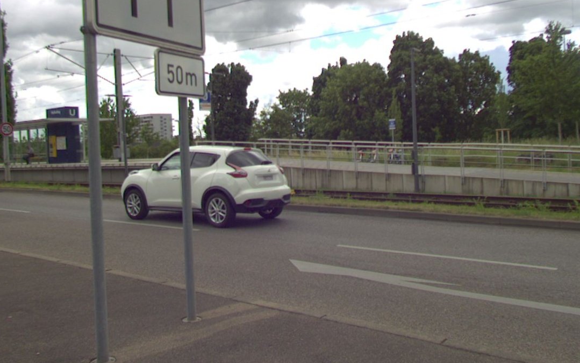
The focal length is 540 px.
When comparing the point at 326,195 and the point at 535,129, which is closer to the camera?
the point at 326,195

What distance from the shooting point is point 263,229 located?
9649mm

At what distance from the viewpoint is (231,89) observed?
56758 mm

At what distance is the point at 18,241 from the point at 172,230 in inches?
105

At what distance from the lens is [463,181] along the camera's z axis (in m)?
17.2

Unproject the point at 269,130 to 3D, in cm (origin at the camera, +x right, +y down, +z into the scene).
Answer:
(-169, -416, 4441)

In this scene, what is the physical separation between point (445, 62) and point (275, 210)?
1515 inches

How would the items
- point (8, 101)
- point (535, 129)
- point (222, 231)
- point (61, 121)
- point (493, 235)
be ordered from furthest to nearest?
point (535, 129)
point (61, 121)
point (8, 101)
point (222, 231)
point (493, 235)

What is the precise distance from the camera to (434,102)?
42344 millimetres

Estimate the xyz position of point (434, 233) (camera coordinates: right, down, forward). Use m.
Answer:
(2.43, 0.84, 9.17)

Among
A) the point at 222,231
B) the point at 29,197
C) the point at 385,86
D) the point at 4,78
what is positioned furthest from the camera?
the point at 385,86

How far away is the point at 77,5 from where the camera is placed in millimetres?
3387

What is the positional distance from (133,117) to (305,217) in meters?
45.5

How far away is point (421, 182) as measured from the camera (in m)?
18.1

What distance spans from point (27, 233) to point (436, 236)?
7.52 m

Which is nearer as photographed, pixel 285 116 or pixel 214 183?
pixel 214 183

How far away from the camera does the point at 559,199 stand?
15.3 metres

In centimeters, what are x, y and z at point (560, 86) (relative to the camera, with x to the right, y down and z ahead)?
(1512, -517, 2996)

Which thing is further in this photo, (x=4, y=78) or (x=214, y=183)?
(x=4, y=78)

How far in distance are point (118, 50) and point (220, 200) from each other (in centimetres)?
2359

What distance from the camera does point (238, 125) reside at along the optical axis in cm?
5724

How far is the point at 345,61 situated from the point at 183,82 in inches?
1903

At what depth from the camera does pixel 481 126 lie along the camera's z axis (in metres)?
45.3
